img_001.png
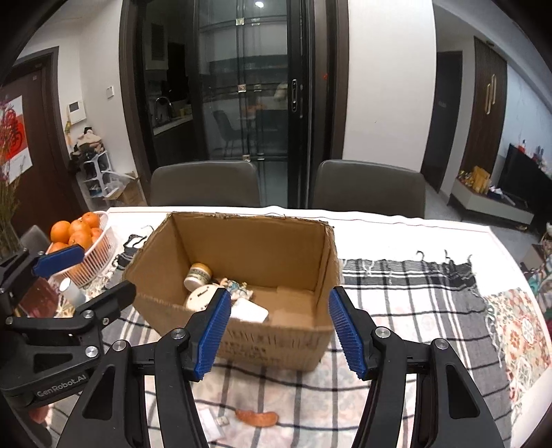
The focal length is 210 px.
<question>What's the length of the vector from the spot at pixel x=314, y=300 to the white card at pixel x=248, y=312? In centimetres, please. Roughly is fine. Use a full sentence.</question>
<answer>The actual distance between the spot at pixel x=314, y=300 and the white card at pixel x=248, y=312 is close to 11 centimeters.</answer>
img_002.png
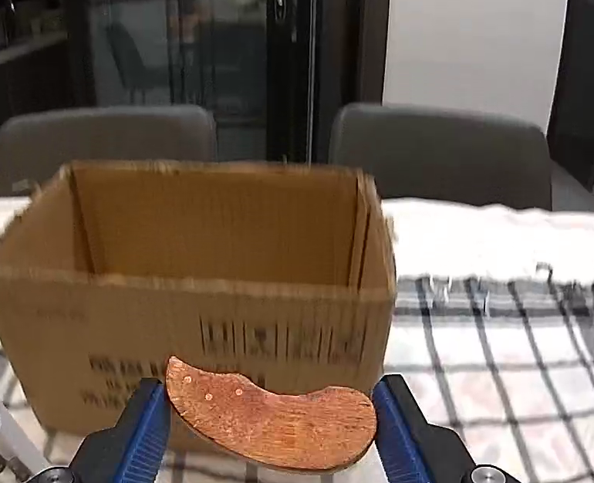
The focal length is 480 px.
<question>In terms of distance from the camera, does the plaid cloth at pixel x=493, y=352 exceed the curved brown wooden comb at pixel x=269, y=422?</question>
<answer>Yes.</answer>
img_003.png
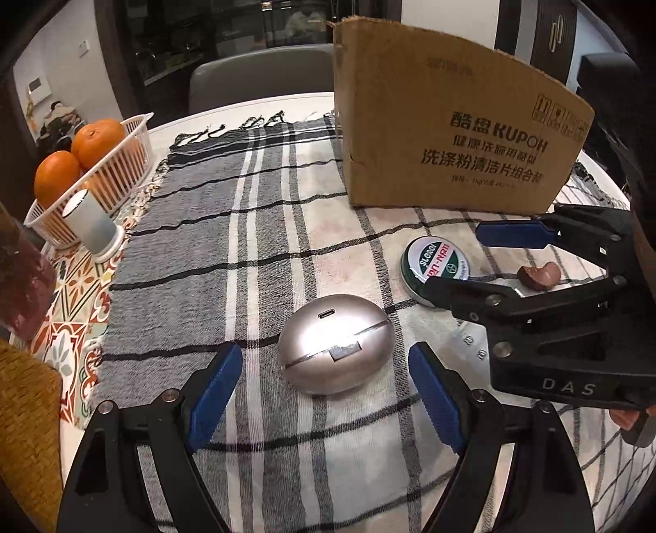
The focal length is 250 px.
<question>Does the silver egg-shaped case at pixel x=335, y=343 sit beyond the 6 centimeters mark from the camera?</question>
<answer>Yes.</answer>
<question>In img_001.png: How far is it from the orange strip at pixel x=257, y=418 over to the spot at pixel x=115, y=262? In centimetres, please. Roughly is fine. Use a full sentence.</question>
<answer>The spot at pixel x=115, y=262 lies at a distance from the orange strip at pixel x=257, y=418 of about 47 centimeters.</answer>
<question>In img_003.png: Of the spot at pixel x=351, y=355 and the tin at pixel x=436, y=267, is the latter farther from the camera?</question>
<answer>Yes.</answer>
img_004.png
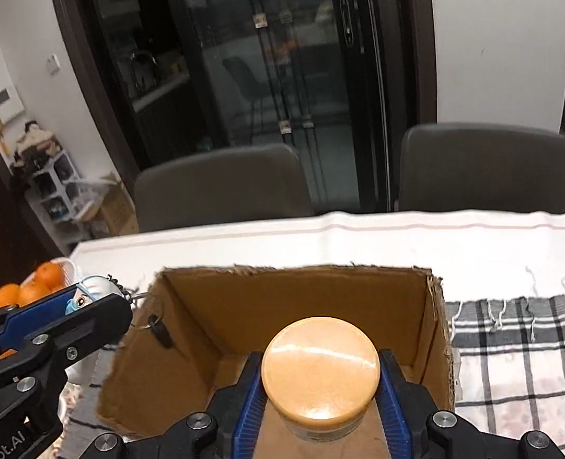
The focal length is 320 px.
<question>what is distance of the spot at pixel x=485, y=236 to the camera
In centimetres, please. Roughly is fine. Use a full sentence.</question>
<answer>The distance between the lens and the spot at pixel x=485, y=236 is 42 centimeters.</answer>
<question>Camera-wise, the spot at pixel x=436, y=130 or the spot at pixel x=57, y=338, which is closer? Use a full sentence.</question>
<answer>Comparing the spot at pixel x=436, y=130 and the spot at pixel x=57, y=338, the smaller distance from the camera belongs to the spot at pixel x=57, y=338.</answer>
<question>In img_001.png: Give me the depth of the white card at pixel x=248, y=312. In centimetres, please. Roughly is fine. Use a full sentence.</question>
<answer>The camera is separated from the white card at pixel x=248, y=312 by 30 centimeters.</answer>
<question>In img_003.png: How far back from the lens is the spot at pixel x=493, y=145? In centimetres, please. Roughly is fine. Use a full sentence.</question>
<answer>The spot at pixel x=493, y=145 lies at roughly 14 centimeters from the camera.</answer>
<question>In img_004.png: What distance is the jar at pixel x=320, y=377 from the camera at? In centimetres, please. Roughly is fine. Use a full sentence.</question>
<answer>The jar at pixel x=320, y=377 appears at a camera distance of 9 centimeters.</answer>
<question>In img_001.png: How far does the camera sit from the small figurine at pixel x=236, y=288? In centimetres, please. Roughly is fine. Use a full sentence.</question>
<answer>Relative to the camera, the small figurine at pixel x=236, y=288 sits at a depth of 33 centimeters.</answer>
